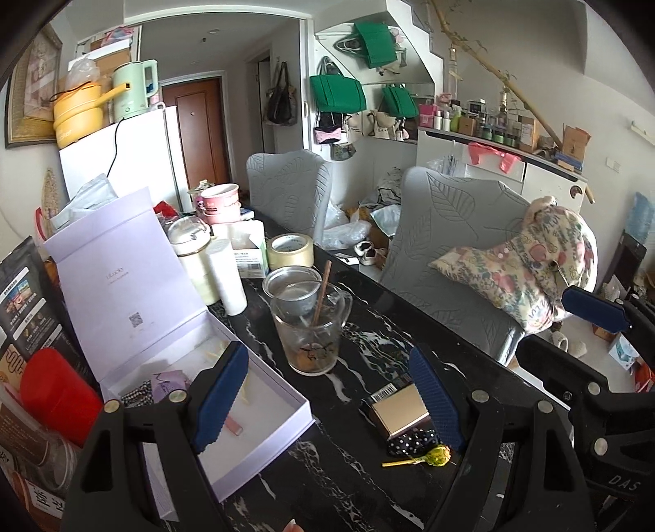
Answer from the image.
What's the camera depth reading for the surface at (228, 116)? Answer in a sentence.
The camera's distance to the surface at (228, 116) comes out to 282.7 centimetres.
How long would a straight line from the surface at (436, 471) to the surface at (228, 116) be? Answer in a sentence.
Between the surface at (436, 471) and the surface at (228, 116), the distance is 391.7 centimetres.
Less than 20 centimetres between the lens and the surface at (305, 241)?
no
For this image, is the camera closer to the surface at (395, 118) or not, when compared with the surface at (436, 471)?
no
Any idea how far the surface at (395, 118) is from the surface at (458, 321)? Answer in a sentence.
The segment joining the surface at (395, 118) and the surface at (458, 321) has a length of 229.1 centimetres.
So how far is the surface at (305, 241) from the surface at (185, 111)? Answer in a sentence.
A straight line from the surface at (305, 241) to the surface at (185, 111) would be 360.0 centimetres long.
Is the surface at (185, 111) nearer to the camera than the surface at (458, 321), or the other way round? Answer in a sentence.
When the surface at (458, 321) and the surface at (185, 111) are compared by distance to the camera, the closer is the surface at (458, 321).
